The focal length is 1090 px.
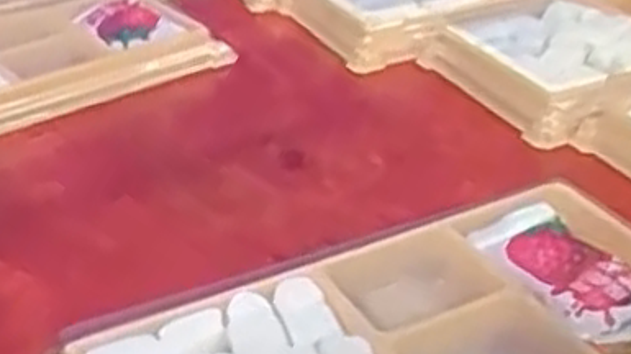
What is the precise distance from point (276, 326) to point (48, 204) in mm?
112

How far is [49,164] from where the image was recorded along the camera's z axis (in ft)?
1.114

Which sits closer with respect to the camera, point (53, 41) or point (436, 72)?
point (436, 72)

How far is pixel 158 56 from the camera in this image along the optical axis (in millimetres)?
389

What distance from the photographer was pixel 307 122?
35.1 cm

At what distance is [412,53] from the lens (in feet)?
1.231

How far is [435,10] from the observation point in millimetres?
389

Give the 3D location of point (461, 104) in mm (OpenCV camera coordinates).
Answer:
(47, -24, 350)

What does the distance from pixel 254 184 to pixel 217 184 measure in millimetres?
12

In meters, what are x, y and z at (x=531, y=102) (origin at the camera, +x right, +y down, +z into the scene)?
(0.066, -0.023, 0.327)

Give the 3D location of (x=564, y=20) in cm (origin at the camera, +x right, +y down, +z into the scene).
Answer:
(8.6, -5.4, 37.1)

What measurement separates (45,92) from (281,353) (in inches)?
7.01

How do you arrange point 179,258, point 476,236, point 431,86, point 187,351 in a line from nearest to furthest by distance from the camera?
1. point 187,351
2. point 476,236
3. point 179,258
4. point 431,86

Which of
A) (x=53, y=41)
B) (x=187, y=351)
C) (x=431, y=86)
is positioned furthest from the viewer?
(x=53, y=41)

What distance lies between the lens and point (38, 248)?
29.4 centimetres

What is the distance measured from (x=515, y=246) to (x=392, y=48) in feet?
0.446

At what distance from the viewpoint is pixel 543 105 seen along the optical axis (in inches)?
12.74

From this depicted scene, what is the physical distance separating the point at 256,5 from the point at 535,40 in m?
0.130

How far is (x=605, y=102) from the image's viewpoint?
0.319 m

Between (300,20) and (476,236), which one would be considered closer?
(476,236)

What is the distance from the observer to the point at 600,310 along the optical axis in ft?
0.742

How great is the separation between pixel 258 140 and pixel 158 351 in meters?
0.124

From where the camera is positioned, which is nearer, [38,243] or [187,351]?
[187,351]
